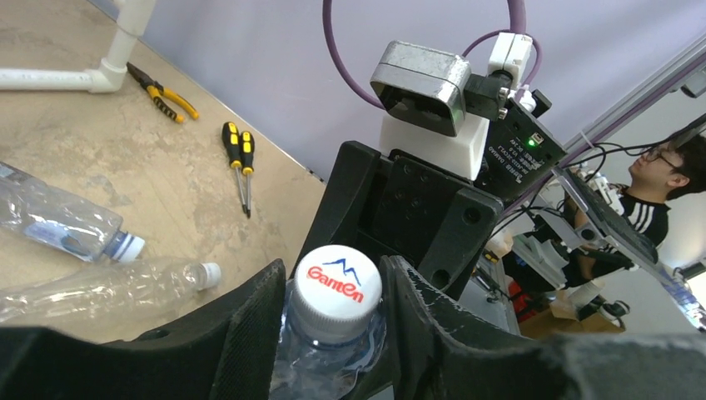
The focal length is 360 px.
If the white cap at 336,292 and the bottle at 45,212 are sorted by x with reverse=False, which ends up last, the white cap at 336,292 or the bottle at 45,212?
The white cap.
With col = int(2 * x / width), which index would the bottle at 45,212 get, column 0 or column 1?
Column 0.
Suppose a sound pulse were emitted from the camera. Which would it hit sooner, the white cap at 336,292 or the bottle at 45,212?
The white cap.
